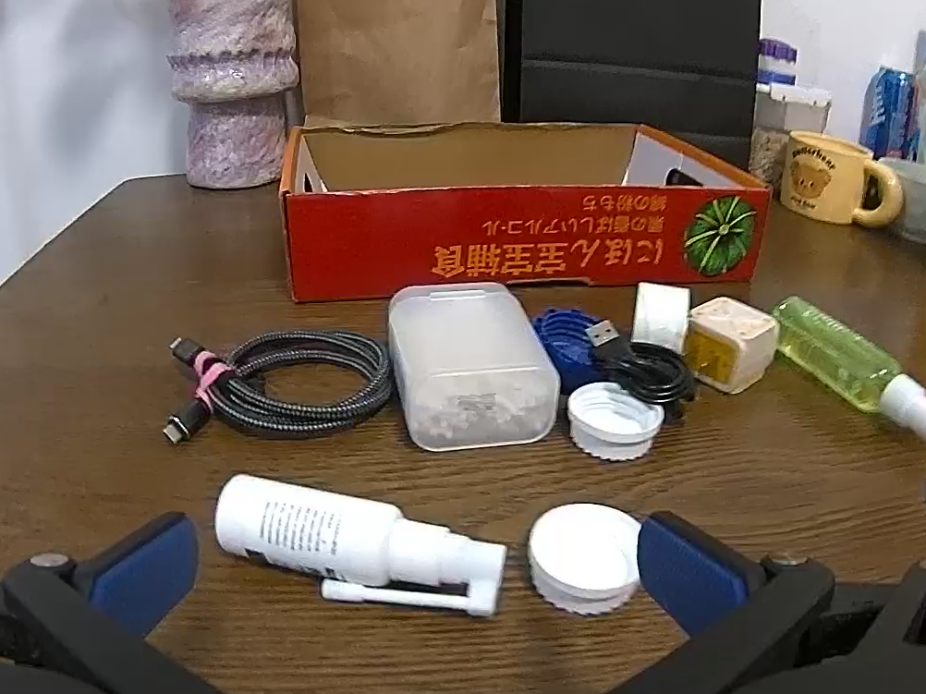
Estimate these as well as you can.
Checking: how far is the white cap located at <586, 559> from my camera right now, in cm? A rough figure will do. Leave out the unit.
21
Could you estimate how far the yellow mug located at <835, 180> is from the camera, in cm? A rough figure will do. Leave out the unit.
58
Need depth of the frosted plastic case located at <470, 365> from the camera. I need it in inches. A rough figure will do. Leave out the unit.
11
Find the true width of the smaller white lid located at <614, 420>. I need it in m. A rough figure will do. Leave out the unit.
0.04
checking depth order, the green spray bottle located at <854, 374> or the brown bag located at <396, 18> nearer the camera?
green spray bottle
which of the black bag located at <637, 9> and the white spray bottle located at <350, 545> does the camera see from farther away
black bag
